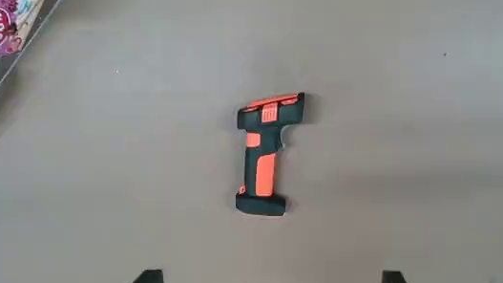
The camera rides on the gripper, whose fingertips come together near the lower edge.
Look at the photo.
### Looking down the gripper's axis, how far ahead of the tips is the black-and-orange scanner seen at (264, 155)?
0.396 m

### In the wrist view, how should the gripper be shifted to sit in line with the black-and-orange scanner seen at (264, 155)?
0.043 m to the left, 0.002 m up

